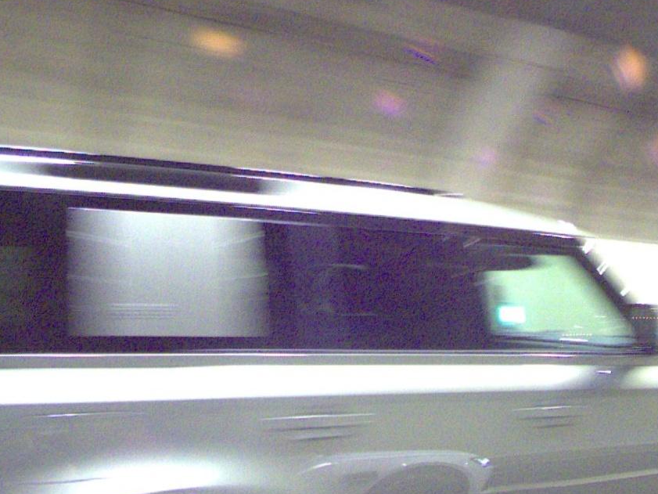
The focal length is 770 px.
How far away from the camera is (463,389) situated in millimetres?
2579

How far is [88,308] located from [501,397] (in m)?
1.42

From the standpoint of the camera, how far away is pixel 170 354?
2312mm

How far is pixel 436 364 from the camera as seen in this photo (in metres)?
2.68

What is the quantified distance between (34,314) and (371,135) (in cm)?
1197

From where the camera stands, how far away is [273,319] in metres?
2.67

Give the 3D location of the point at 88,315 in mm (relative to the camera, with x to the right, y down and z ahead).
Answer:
(-656, 180, 2114)

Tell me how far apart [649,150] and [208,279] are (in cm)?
1519

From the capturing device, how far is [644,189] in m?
17.5

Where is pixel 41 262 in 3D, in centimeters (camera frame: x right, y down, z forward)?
(-80, 4, 217)

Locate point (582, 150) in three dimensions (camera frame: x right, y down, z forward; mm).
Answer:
(5227, -1897, 15946)

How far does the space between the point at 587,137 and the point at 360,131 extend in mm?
5249

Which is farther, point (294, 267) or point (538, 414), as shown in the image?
point (538, 414)

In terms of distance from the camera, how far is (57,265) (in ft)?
7.01

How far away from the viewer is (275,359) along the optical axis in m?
2.32

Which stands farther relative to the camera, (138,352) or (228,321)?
(228,321)

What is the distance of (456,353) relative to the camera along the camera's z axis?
10.5 ft

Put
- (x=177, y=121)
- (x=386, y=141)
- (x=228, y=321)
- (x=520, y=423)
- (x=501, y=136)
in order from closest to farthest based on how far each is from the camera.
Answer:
(x=520, y=423)
(x=228, y=321)
(x=177, y=121)
(x=386, y=141)
(x=501, y=136)

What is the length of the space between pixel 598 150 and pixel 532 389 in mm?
14448

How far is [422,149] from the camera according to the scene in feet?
47.0

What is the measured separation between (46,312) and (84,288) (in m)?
0.17

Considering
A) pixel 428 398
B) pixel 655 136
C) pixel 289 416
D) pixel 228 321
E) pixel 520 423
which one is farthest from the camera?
pixel 655 136

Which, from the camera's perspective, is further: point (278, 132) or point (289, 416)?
point (278, 132)
